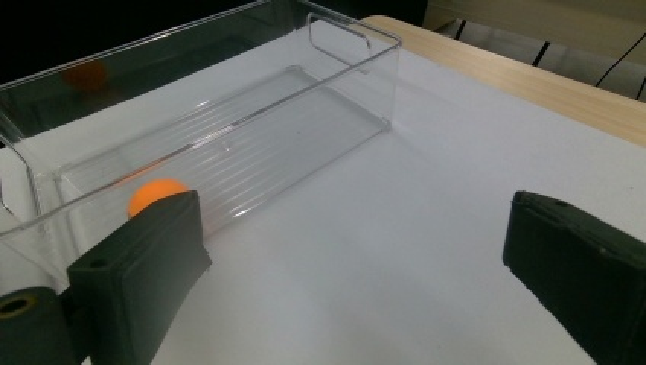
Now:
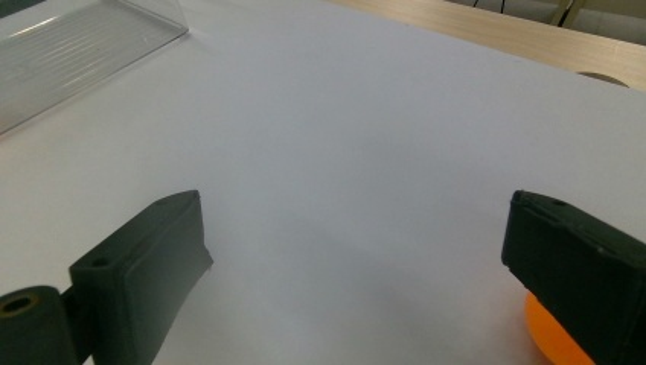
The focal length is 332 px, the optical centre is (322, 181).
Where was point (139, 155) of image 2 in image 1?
[375, 296]
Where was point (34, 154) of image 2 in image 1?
[252, 263]
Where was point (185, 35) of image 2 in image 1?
[387, 130]
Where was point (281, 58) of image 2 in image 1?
[513, 182]
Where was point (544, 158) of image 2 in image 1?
out of view
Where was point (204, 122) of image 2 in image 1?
[444, 262]
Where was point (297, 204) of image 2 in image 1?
out of view
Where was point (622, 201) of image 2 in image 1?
out of view
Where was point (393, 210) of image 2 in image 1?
out of view
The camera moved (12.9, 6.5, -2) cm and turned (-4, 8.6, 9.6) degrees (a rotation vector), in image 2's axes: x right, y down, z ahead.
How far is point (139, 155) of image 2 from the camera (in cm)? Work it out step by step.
Match in image 1: (375, 296)
Lens distortion: small
Without the rotation = (375, 296) rotated by (4, -8.6, -9.6) degrees = (340, 263)
Shift in x = 340 - 139 = 201 px
Pixels from centre = 340 - 322 = 18 px
Depth = (focal length * move right - pixels from centre * move ahead) / shift = (332 * 12.9 - 18 * (-2)) / 201 = (4282.8 - (-36)) / 201 = 4318.8 / 201 = 21.5 cm
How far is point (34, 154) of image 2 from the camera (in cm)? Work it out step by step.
Match in image 1: (252, 263)
Lens distortion: small
Without the rotation = (252, 263) rotated by (4, -8.6, -9.6) degrees = (213, 257)
Shift in x = 213 - 34 = 179 px
Pixels from centre = 213 - 322 = -109 px
Depth = (focal length * move right - pixels from centre * move ahead) / shift = (332 * 12.9 - (-109) * (-2)) / 179 = (4282.8 - 218) / 179 = 4064.8 / 179 = 22.7 cm
